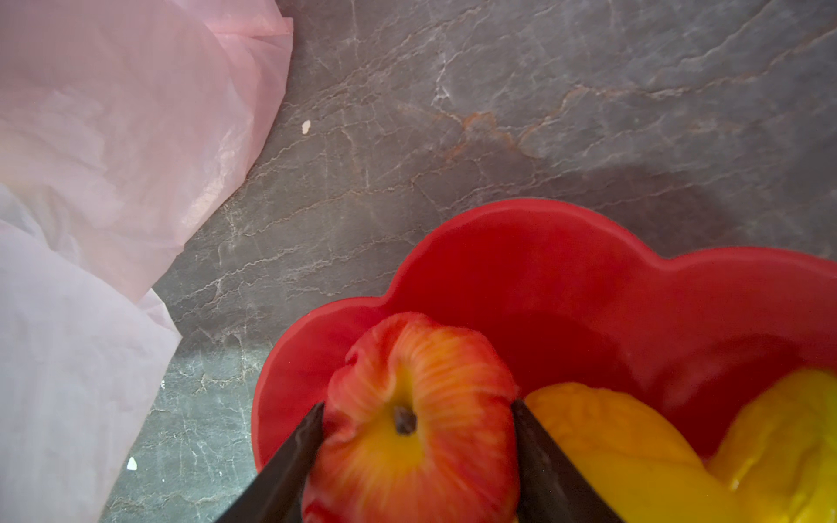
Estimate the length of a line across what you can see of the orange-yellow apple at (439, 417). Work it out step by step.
Physical size: about 5.0 cm
Opposite edges: (323, 417), (512, 417)
Size in the image = 512 - 323 = 189 px
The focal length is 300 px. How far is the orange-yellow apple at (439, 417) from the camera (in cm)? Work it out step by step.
Distance from the camera = focal length * physical size / size in the image = 300 * 5.0 / 189 = 7.9 cm
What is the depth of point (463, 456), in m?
0.07
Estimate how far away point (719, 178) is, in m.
0.13
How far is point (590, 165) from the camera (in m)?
0.14
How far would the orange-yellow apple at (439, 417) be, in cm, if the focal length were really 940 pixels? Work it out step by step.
Distance from the camera = focal length * physical size / size in the image = 940 * 5.0 / 189 = 24.9 cm
